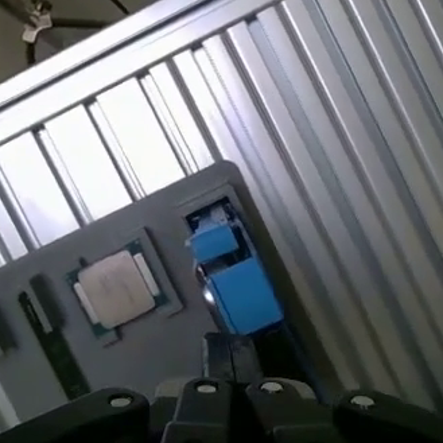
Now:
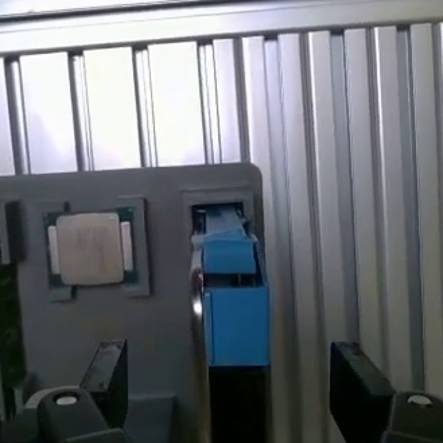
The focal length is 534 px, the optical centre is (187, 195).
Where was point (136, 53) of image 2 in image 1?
[89, 107]
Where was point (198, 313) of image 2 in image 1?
[211, 300]
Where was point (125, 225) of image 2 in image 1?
[138, 257]
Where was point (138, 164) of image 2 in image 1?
[129, 201]
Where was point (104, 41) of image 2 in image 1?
[58, 108]
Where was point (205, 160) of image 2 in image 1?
[184, 173]
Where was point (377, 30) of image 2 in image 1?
[284, 2]
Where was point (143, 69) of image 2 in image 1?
[100, 118]
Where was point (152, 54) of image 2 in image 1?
[102, 102]
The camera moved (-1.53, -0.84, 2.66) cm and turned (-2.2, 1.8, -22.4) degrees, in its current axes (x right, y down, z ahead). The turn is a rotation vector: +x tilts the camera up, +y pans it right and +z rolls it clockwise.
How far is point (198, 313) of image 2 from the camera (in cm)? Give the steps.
Match in image 1: (211, 300)
Lens distortion: small
Without the rotation = (211, 300) rotated by (2.2, -1.8, 22.4) degrees = (157, 277)
Parallax in x = 157 - 198 = -41 px
Pixels from centre = 157 - 187 = -30 px
Depth = (focal length · move right - pixels from centre · move ahead) / parallax = (534 · (-1.53) - (-30) · 2.66) / (-41) = (-817.02 - (-79.8)) / (-41) = -737.22 / (-41) = 18.0 cm
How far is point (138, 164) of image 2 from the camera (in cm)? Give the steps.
Match in image 1: (129, 201)
Lens distortion: small
Without the rotation = (129, 201) rotated by (2.2, -1.8, 22.4) degrees = (118, 155)
Parallax in x = 118 - 138 = -20 px
Pixels from centre = 118 - 187 = -69 px
Depth = (focal length · move right - pixels from centre · move ahead) / parallax = (534 · (-1.53) - (-69) · 2.66) / (-20) = (-817.02 - (-183.54)) / (-20) = -633.48 / (-20) = 31.7 cm
